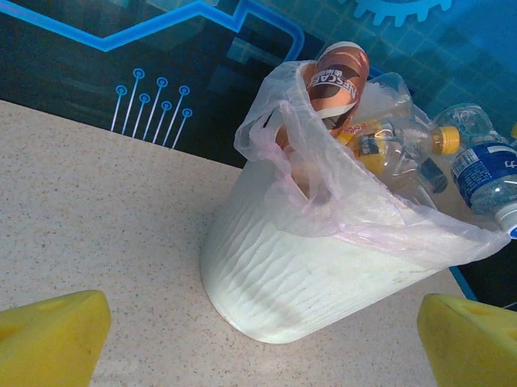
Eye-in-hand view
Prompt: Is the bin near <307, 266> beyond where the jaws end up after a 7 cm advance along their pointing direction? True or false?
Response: True

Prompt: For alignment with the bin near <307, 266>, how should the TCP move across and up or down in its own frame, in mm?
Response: The sideways and vertical offset from the gripper's axis to the bin near <307, 266> is 42 mm right and 123 mm down.

